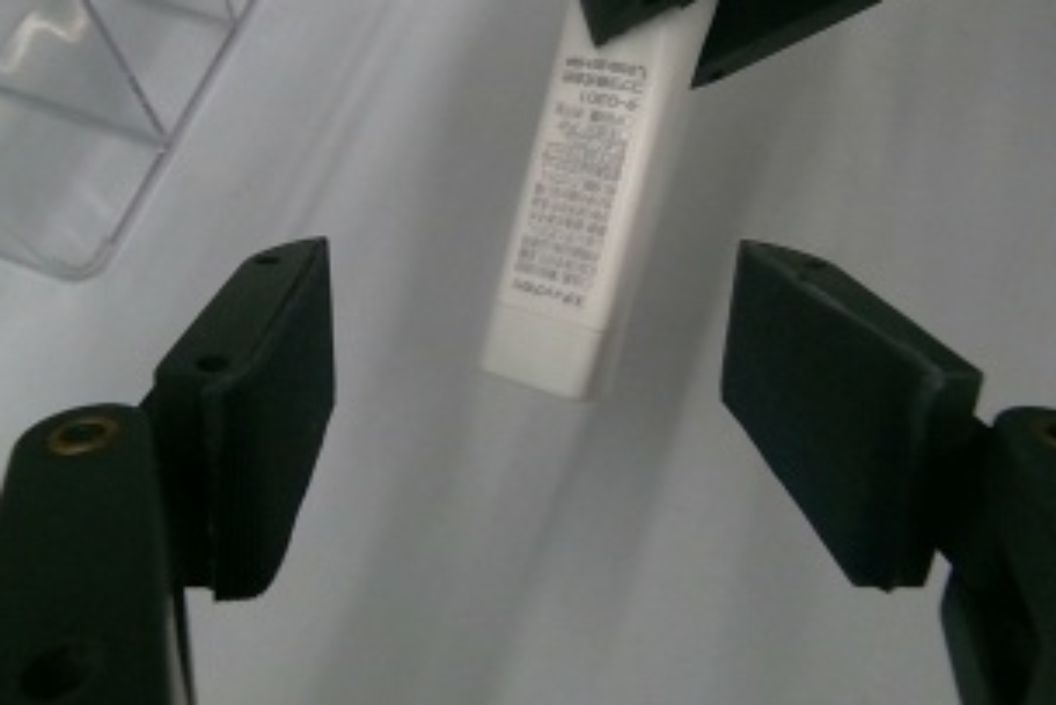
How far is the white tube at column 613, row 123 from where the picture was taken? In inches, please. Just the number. 4.5
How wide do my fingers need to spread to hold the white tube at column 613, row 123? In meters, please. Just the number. 0.020
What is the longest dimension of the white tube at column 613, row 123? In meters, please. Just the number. 0.058
